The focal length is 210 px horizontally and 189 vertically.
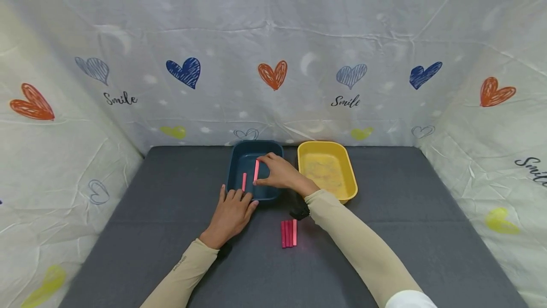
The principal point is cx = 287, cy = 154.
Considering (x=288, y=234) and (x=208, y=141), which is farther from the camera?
(x=208, y=141)

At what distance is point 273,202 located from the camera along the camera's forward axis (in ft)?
1.95

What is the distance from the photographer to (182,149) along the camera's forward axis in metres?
0.76

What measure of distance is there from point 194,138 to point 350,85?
52.2 cm

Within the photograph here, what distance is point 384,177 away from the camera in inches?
27.74

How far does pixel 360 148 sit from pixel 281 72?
1.482ft

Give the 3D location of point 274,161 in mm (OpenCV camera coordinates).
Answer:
(-33, 21, 543)

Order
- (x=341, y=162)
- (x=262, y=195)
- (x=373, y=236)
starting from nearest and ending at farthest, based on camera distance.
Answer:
(x=373, y=236) → (x=262, y=195) → (x=341, y=162)

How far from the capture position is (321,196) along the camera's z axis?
449 mm

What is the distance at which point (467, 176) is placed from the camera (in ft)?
2.05

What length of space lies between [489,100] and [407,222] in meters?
0.41

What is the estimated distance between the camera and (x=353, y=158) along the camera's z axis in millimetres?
769

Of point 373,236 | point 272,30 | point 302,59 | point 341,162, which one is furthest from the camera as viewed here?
point 341,162

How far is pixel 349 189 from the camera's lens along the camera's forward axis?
63.2 cm

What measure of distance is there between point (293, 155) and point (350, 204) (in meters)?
0.26

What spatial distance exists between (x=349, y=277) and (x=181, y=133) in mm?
653

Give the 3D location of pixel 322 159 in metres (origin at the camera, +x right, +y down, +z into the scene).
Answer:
(0.122, 0.020, 0.733)

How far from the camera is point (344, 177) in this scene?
675 millimetres

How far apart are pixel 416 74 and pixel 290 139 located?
414mm

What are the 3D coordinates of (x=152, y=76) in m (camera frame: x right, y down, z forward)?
(-0.328, -0.207, 0.510)

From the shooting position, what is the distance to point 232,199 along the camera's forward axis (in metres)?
0.54

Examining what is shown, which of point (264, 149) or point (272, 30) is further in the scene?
point (264, 149)

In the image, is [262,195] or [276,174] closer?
[276,174]
